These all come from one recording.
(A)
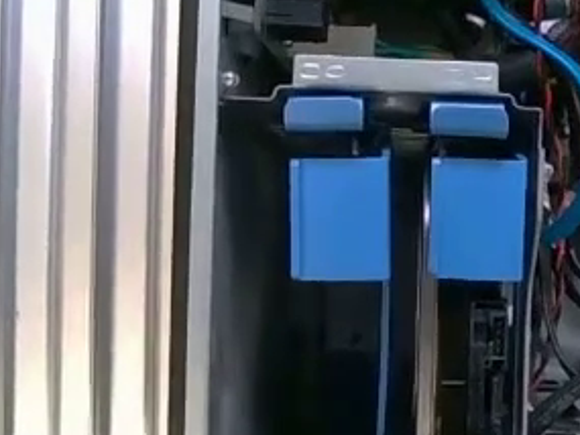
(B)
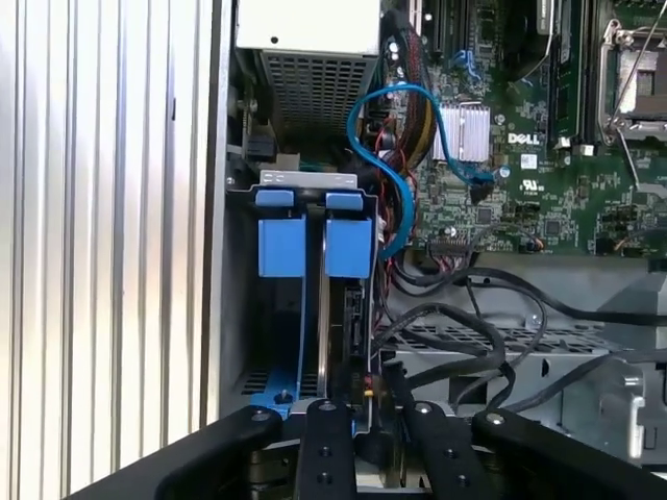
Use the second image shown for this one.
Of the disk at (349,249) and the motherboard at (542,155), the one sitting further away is the motherboard.
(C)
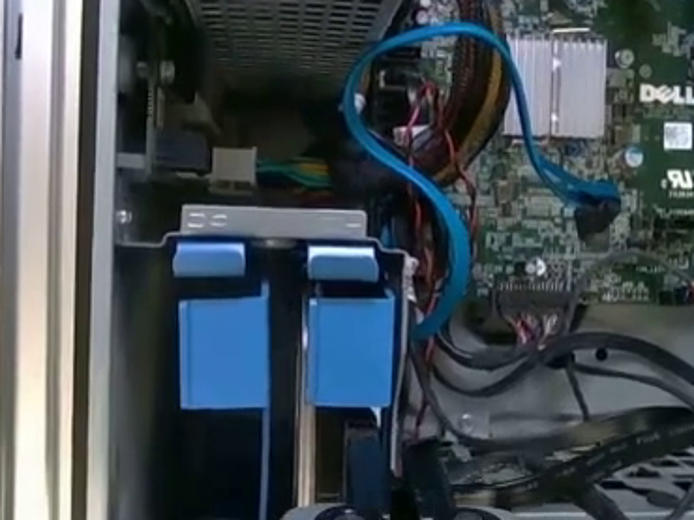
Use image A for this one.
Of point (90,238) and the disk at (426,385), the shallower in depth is the disk at (426,385).
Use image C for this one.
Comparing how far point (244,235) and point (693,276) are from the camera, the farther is point (693,276).
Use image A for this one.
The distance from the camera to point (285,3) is 19.3 cm.
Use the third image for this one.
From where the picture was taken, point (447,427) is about 31.6 cm away.
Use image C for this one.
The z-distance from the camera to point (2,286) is 31.8 cm.
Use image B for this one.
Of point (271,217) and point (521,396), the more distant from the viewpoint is point (521,396).
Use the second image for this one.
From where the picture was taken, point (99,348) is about 33.1 cm away.
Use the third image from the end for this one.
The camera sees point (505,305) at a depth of 17.3 cm.
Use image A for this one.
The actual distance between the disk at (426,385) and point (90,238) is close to 19.7 cm.
